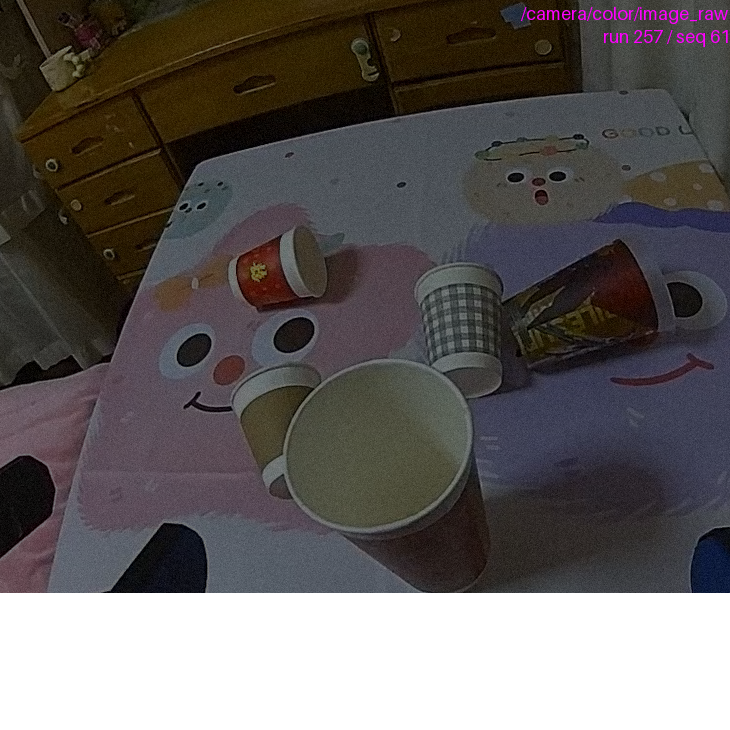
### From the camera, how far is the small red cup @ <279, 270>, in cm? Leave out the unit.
55.4

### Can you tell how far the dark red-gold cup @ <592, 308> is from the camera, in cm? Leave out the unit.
40.7

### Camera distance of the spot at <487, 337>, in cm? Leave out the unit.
43.3

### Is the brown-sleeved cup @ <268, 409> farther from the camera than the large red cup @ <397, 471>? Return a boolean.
True

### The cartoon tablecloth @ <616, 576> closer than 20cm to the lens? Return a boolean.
False

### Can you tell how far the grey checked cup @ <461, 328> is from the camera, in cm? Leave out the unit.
43.4

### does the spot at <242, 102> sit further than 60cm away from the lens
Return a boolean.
True

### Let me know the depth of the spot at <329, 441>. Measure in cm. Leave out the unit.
28.4

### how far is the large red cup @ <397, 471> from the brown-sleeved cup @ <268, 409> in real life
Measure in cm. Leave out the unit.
17.1

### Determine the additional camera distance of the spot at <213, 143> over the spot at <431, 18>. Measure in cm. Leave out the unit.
23.3

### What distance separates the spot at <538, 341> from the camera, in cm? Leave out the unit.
42.2

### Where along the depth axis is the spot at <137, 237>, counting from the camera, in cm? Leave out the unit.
144.5

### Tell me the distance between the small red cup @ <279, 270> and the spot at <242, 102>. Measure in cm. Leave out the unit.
75.4

